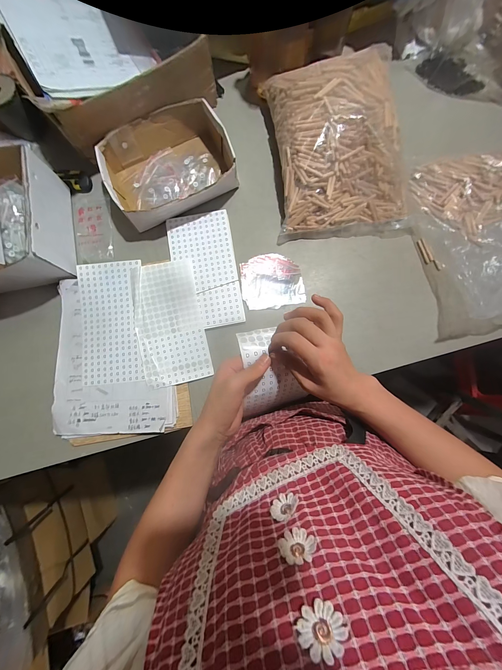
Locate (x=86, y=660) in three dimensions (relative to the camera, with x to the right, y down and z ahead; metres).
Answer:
(-0.138, 0.274, 0.211)

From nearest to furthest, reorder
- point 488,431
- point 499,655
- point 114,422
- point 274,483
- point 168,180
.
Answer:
1. point 499,655
2. point 274,483
3. point 114,422
4. point 168,180
5. point 488,431

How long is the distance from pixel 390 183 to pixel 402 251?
0.134 metres

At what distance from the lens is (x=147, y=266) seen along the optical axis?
0.477m

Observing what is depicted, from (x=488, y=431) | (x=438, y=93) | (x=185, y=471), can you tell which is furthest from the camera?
(x=488, y=431)

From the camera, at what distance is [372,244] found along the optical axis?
0.513 metres

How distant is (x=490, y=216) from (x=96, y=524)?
162.3 centimetres

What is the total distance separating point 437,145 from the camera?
643 millimetres

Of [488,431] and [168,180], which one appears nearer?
[168,180]

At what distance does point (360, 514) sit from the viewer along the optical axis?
7.85 inches

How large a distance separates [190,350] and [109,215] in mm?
333

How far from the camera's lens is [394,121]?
47.1cm

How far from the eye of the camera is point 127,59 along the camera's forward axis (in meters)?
0.467

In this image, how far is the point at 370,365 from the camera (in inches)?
18.43

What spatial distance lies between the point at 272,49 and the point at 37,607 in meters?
1.520

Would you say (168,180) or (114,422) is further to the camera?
(168,180)

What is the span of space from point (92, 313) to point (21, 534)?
0.765m

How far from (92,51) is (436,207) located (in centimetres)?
70.5

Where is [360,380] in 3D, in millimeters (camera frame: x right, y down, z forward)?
(148, 61, 339)

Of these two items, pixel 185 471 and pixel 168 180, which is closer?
pixel 185 471

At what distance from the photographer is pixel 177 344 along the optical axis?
473mm

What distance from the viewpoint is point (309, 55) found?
54.3cm

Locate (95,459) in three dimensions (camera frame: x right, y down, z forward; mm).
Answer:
(-674, 536, 1082)
